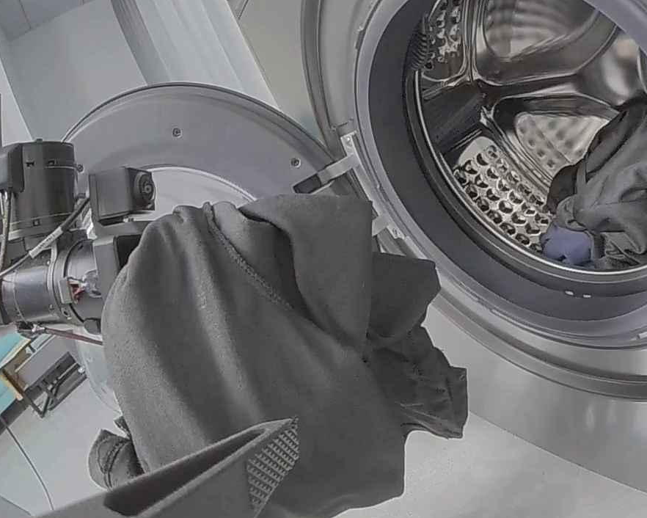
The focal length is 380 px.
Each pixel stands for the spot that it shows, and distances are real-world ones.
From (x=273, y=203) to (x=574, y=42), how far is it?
0.43 meters

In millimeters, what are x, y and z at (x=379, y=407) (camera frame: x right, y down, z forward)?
(24, 74, 183)

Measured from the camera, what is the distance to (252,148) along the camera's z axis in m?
0.39

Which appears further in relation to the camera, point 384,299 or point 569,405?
point 569,405

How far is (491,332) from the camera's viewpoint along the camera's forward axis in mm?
393

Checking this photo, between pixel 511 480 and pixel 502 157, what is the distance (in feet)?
1.69

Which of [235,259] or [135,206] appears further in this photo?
[135,206]

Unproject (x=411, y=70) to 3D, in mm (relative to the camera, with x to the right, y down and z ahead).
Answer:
(70, -170, 313)

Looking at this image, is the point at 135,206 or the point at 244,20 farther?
the point at 244,20

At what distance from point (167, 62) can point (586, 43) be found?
2148 mm

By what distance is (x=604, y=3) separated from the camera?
11.9cm

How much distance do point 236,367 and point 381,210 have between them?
0.29 meters

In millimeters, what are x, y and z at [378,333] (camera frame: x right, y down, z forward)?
(29, 42, 212)

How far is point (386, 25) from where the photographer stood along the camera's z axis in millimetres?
250

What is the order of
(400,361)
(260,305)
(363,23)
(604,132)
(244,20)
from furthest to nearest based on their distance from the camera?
(244,20) > (604,132) > (363,23) > (400,361) > (260,305)

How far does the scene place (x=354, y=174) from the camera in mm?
417

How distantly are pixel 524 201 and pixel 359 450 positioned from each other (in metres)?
0.44

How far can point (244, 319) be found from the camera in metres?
0.17

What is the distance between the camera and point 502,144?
548 millimetres

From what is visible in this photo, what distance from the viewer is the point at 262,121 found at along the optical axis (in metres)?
0.39

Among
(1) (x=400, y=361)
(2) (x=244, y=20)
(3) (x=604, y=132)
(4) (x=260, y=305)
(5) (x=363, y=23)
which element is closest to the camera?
(4) (x=260, y=305)

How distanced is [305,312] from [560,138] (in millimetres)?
483

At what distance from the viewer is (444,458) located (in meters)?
0.61
